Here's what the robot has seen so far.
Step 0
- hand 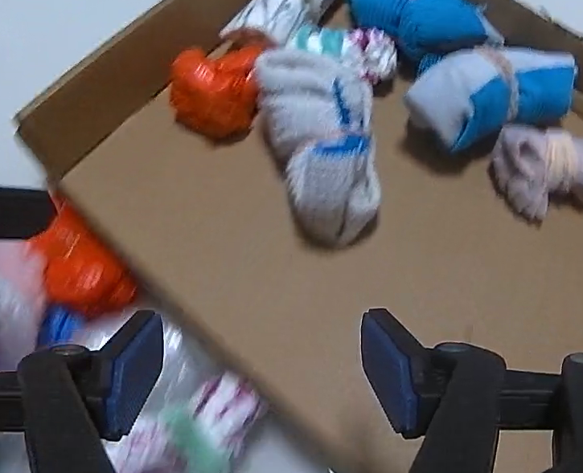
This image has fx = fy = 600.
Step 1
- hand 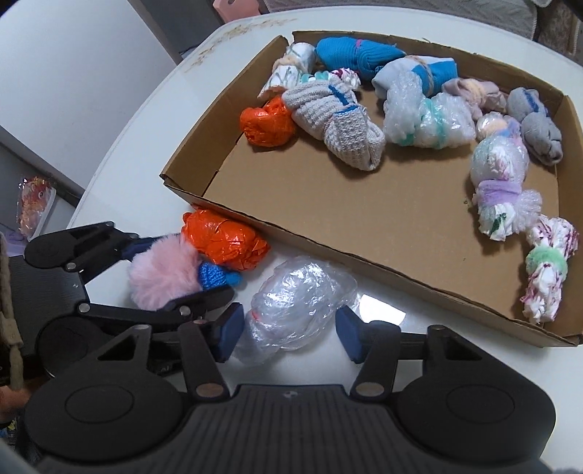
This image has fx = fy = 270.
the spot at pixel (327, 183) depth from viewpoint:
0.200 meters
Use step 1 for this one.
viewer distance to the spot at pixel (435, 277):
0.154 meters
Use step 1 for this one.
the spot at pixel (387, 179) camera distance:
0.187 meters
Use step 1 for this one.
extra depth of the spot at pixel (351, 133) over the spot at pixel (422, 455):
0.134 meters
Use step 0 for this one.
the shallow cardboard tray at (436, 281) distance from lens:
0.244 meters
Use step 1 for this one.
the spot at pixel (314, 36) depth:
0.230 meters
